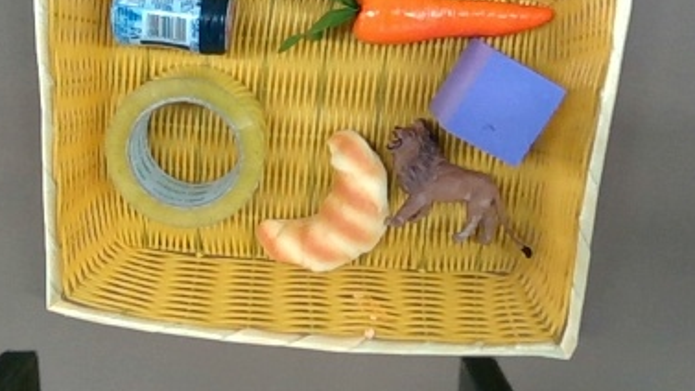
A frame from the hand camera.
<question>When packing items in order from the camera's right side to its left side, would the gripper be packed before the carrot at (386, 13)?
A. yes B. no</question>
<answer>B</answer>
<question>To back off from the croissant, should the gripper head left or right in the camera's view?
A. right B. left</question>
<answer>B</answer>
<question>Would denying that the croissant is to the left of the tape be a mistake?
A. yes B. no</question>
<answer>B</answer>
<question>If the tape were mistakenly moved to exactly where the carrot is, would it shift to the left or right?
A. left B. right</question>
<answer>B</answer>
